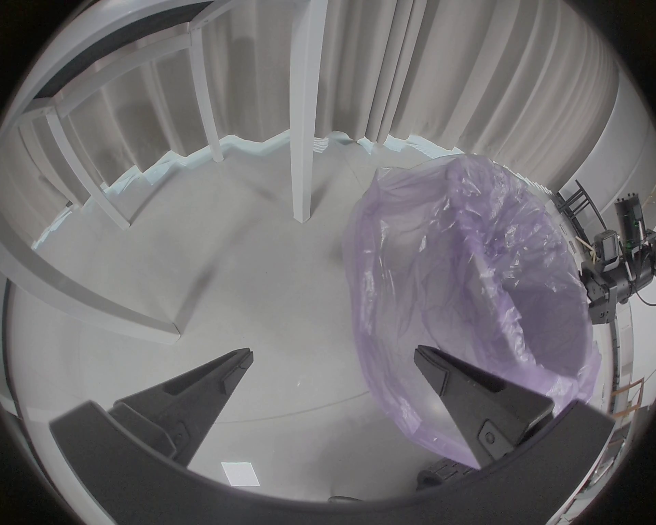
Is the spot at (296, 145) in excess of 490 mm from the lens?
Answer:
No.
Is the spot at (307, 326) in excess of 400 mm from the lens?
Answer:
No.
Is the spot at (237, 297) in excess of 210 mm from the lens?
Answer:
Yes.
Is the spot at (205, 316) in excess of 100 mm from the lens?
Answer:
Yes.
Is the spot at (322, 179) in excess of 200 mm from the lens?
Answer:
Yes.
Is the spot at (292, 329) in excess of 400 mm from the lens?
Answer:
No.
